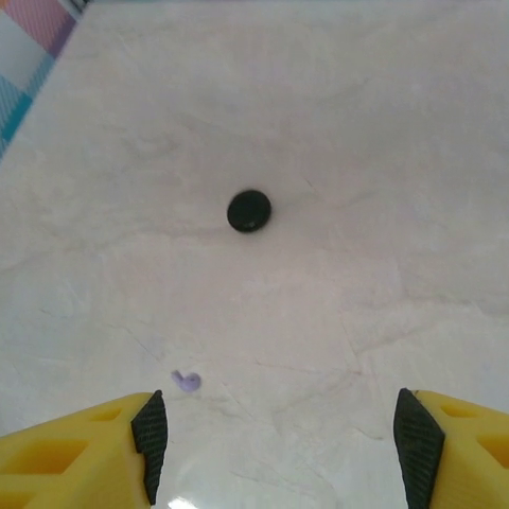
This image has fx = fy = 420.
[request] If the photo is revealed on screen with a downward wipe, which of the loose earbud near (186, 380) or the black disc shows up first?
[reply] the black disc
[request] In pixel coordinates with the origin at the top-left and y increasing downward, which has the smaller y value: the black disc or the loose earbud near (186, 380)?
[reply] the black disc
